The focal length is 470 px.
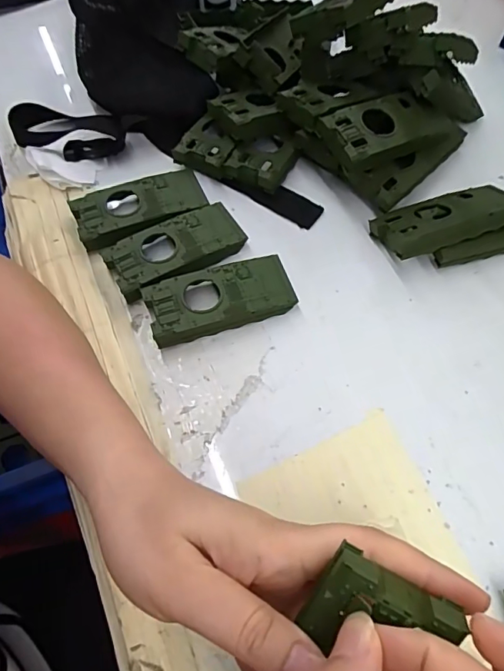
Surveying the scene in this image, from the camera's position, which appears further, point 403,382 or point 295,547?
point 403,382

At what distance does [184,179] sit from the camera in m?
0.397

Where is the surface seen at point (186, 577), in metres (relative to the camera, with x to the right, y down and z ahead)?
(-0.024, 0.088, 0.168)

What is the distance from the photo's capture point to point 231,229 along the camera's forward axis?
36.6 cm

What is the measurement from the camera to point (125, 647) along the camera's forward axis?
9.90 inches

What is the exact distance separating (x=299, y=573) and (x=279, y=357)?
6.81 inches

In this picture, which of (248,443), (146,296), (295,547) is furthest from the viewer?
(146,296)

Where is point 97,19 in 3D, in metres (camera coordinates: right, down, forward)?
(-0.146, -0.297, 0.445)

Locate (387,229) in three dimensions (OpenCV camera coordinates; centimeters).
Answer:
(10.1, -7.9, 35.7)

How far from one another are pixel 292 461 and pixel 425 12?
14.18 inches

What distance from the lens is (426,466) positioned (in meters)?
0.294

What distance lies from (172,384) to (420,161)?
10.21 inches

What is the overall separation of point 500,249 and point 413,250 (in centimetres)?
7.5

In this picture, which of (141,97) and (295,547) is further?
(141,97)

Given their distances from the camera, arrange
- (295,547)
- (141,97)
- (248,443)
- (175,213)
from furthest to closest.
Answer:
(141,97)
(175,213)
(248,443)
(295,547)

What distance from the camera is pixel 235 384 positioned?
32.1 centimetres

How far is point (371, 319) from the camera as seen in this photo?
0.343 metres

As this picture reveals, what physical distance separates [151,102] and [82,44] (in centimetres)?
10.5

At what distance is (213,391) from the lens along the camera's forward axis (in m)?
0.319

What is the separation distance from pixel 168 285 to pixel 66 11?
0.430 meters

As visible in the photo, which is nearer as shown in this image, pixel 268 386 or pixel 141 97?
pixel 268 386

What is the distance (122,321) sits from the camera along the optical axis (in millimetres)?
346

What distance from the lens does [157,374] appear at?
0.326m
